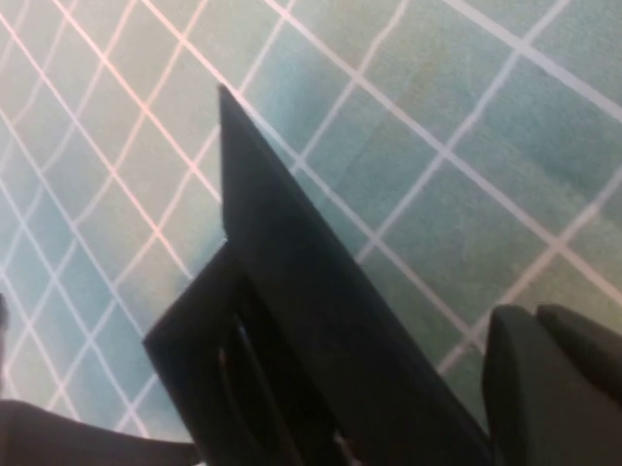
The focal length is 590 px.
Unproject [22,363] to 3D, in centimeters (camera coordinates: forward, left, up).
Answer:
(35.0, 16.8, -7.0)

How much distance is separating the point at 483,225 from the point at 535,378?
116mm

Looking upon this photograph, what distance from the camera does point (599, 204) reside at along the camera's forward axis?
0.18 meters

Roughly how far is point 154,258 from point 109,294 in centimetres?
3.8

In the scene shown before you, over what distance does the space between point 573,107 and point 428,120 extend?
48 mm

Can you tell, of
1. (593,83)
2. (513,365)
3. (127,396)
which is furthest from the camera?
(127,396)

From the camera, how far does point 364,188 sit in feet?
0.74

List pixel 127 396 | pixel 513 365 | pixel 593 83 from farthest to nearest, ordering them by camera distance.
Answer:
pixel 127 396 → pixel 593 83 → pixel 513 365

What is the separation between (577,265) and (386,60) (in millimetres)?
101

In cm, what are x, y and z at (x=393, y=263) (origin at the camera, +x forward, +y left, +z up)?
(21.7, -3.1, -0.7)

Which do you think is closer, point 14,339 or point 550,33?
point 550,33

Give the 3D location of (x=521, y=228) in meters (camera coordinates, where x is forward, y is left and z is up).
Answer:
(0.192, -0.069, 0.005)

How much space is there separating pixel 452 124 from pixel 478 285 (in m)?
0.06

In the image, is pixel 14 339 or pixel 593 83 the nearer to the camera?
pixel 593 83

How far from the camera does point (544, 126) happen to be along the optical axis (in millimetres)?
189

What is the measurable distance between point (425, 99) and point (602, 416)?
155mm

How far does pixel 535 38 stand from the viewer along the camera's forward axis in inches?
7.57

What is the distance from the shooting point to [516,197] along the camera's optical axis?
0.633 feet

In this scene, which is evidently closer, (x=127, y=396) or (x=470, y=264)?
(x=470, y=264)

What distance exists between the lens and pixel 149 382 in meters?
0.29

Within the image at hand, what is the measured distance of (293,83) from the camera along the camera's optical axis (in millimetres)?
246

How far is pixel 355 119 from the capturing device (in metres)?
0.23

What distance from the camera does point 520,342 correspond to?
0.327 ft
